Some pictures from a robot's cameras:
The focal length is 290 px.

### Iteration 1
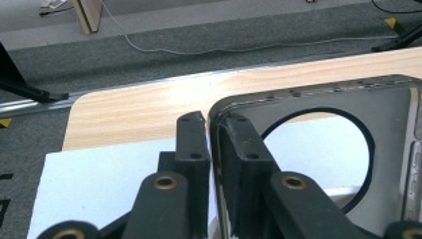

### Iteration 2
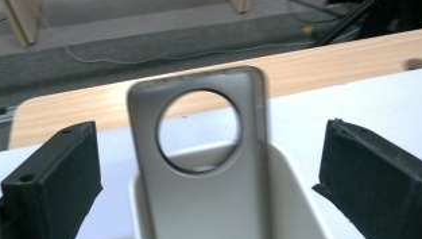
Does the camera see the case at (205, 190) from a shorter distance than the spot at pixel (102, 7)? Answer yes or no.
Yes.
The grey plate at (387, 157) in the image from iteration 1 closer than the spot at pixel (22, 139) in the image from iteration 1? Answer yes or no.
Yes.
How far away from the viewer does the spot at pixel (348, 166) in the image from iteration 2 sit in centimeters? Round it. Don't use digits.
Nine centimetres.
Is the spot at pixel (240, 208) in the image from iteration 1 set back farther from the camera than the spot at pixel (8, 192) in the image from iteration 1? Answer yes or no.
No.
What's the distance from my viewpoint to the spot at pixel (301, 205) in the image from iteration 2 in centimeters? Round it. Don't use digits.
Seventeen centimetres.
